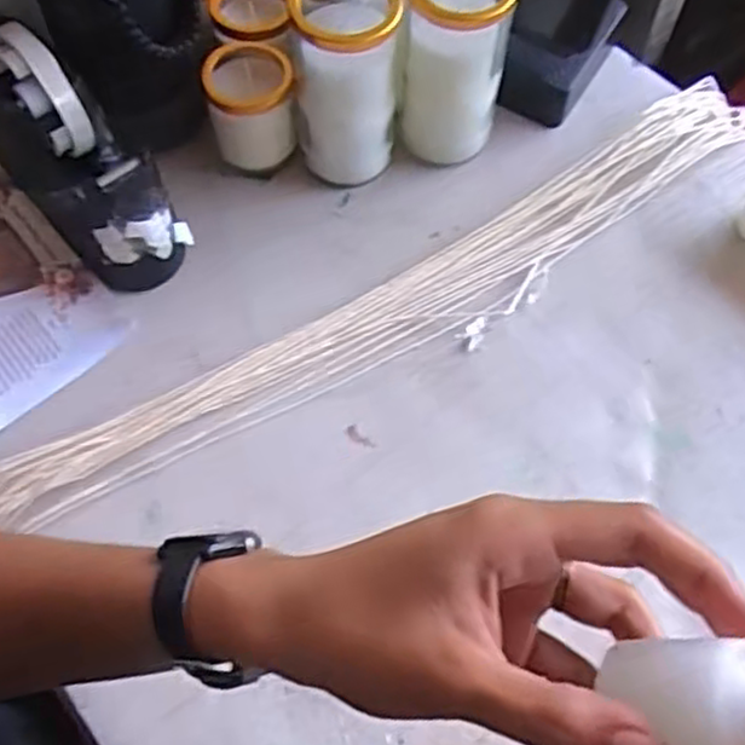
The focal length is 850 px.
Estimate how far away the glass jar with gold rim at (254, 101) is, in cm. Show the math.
Edge pixels: (248, 42), (248, 175)
Real size ≈ 9.4 cm
Size in pixels = 175 − 42 = 133 px
Depth = focal length × real size ÷ size in pixels = 850 × 9.4 ÷ 133 = 60.1 cm
